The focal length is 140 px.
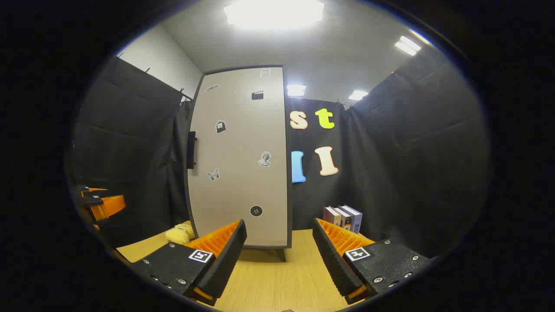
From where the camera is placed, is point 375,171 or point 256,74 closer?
point 256,74

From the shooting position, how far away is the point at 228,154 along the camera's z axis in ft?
1.47

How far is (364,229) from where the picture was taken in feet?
2.34

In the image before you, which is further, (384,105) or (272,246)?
(384,105)

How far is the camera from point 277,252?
0.53 metres

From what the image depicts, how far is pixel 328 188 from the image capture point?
119.9cm

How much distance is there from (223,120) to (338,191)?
1.09 metres

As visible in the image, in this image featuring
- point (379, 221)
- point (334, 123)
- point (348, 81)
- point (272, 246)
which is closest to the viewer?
point (272, 246)

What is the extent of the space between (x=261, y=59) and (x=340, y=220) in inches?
116.48

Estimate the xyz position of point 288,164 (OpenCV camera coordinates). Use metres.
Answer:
(0.035, 0.022, 0.444)

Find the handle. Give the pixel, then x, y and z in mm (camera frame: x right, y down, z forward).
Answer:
(191,149), at (-316, -38, 429)

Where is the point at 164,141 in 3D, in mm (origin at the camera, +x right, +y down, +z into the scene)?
(-994, -173, 883)

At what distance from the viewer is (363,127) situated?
35.33 inches

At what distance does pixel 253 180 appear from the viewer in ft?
1.45

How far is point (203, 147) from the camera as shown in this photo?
447 mm

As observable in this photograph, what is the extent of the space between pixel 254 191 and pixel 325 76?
105.90 inches

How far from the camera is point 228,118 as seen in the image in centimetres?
45.7

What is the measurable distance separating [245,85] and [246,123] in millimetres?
200
